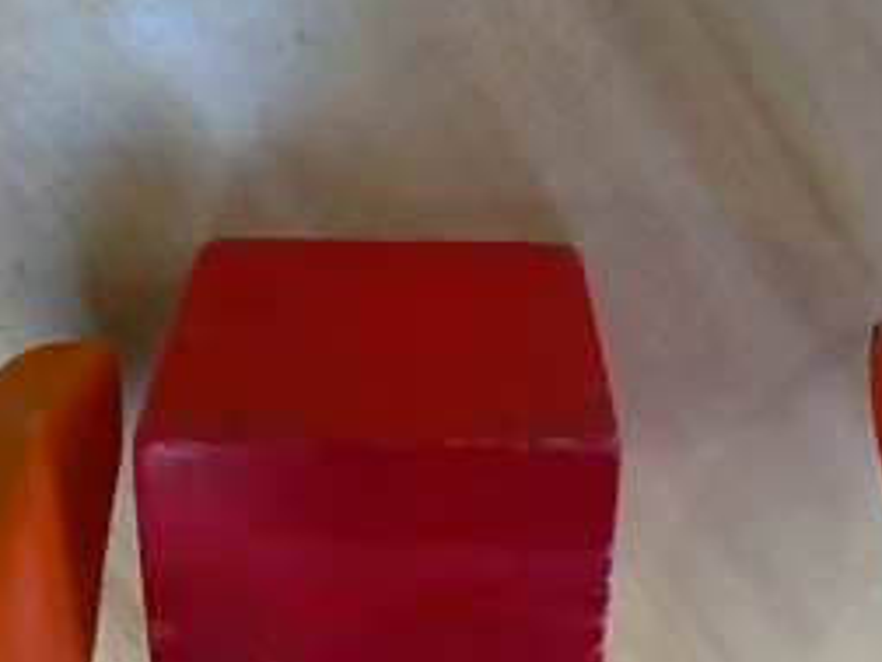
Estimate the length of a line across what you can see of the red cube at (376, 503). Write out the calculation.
Actual size: about 3.9 cm
Endpoints: (137, 527), (618, 479)
Apparent size = sqrt((618 - 137)^2 + (527 - 479)^2) = 483 px
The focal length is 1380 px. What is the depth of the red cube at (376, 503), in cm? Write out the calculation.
Depth = focal length * actual size / apparent size = 1380 * 3.9 / 483 = 11.1 cm
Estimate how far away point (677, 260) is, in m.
0.147
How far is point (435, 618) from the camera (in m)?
0.115
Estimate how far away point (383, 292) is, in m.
0.134
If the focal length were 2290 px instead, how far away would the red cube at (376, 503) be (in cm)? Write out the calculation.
Depth = focal length * actual size / apparent size = 2290 * 3.9 / 483 = 18.5 cm
